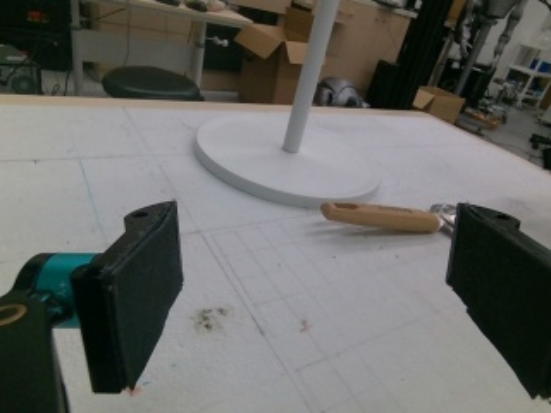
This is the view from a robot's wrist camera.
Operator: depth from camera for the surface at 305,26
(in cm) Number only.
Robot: 251.8
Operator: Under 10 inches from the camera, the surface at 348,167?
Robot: nope
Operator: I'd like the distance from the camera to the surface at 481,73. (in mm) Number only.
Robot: 3518
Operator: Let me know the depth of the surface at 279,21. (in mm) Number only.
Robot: 2758
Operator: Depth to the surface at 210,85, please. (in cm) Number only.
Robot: 275.3
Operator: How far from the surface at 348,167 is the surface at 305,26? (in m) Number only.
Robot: 2.411
